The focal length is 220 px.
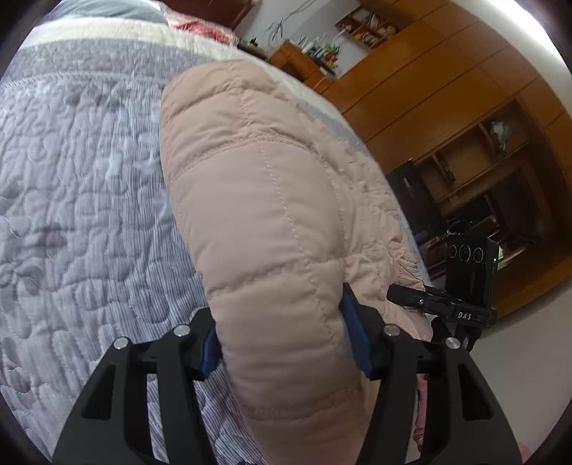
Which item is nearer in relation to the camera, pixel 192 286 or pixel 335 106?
pixel 192 286

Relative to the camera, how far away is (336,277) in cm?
9.7

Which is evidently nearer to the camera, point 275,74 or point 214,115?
point 214,115

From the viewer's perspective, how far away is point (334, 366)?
0.08 meters

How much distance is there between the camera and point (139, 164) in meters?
0.13

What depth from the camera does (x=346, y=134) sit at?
61.4cm

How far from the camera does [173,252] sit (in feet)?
0.42

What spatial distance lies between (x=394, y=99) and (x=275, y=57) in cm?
165.8

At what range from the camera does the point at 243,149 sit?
0.322 feet

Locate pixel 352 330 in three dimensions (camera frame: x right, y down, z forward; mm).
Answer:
(28, 41, 87)

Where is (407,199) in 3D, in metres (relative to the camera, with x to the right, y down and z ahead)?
(0.664, -0.201, 1.087)

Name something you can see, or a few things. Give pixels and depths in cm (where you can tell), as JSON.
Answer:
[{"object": "grey quilted bedspread", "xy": [78, 200]}, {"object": "folded beige quilted puffer jacket", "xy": [272, 200], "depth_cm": 9.3}]

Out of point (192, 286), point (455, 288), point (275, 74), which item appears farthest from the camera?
point (275, 74)

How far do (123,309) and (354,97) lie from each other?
205.2cm

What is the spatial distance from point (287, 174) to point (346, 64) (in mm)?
3105

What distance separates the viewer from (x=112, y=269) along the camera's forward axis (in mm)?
97

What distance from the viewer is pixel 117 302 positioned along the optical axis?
92 mm

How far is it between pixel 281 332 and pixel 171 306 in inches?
2.86
